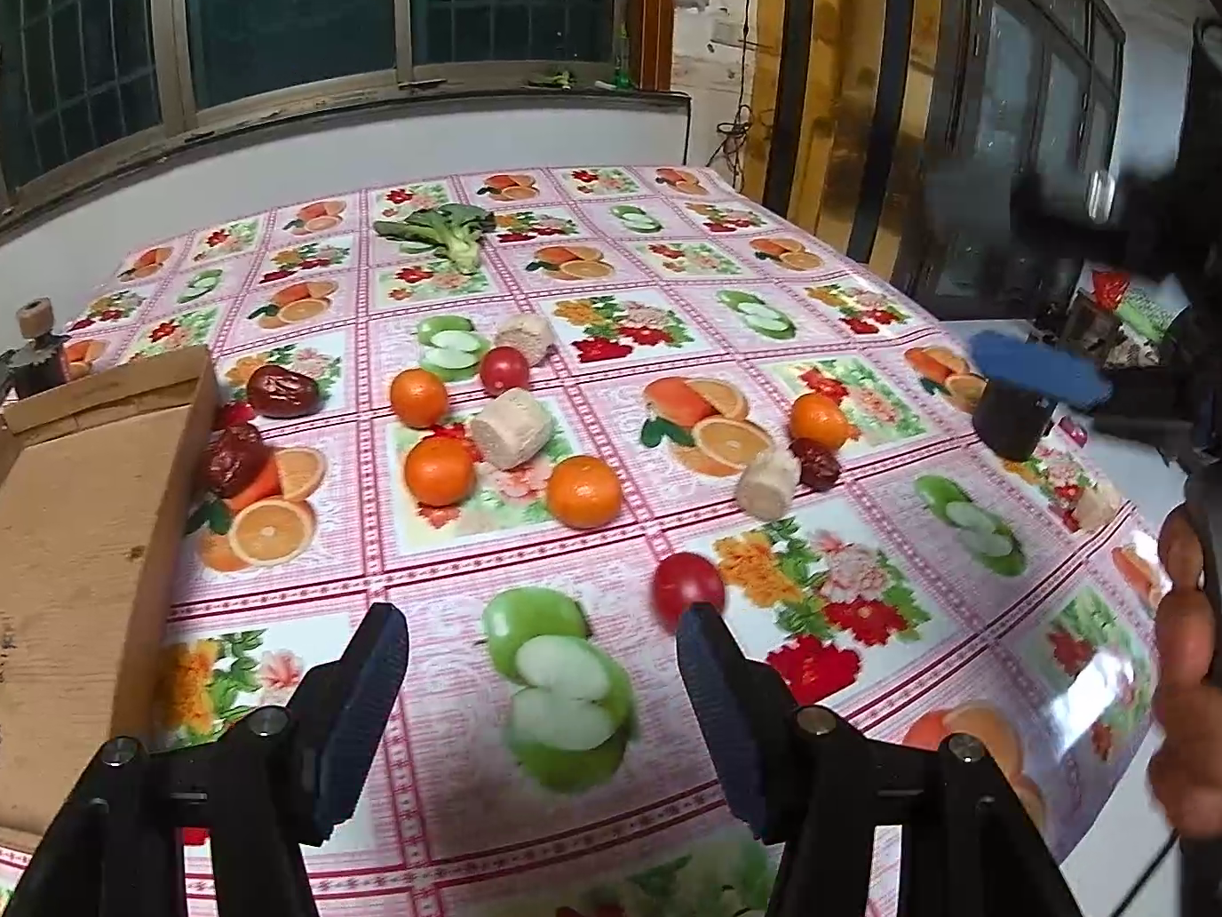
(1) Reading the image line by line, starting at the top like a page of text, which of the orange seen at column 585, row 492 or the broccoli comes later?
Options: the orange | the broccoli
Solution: the orange
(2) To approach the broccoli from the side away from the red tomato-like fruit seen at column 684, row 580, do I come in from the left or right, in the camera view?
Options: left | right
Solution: left
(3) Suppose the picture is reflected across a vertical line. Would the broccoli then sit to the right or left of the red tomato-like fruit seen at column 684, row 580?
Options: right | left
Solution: right
